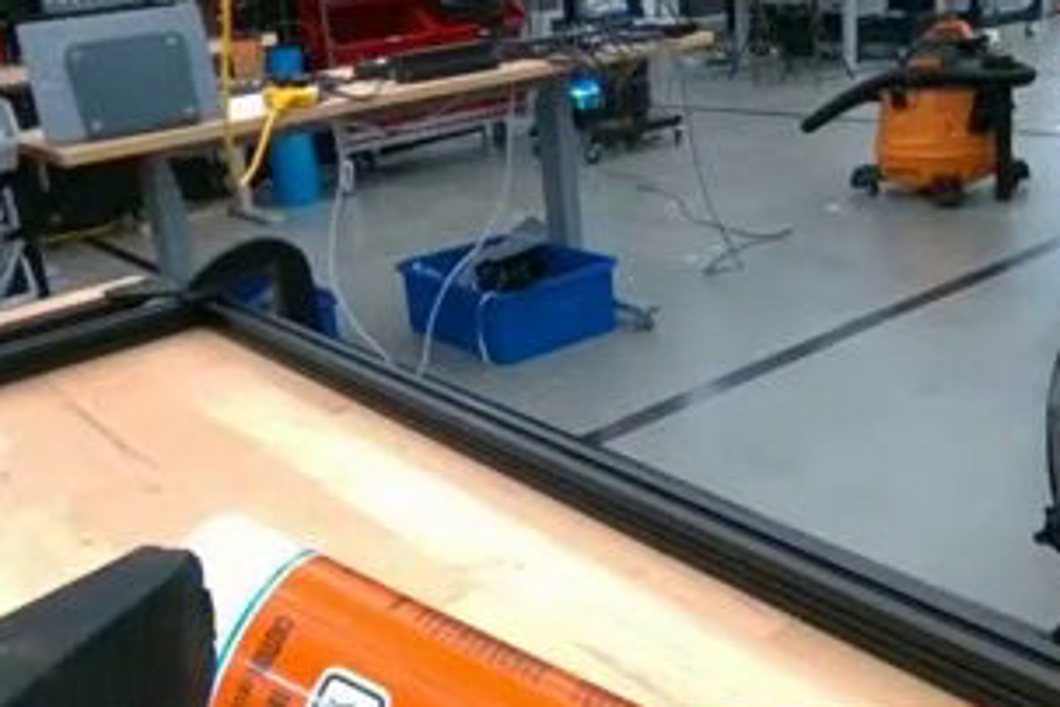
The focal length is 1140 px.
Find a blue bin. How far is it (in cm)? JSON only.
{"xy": [505, 323], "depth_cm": 285.5}
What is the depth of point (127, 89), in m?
2.183
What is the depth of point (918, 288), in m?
3.123
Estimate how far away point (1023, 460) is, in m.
2.156
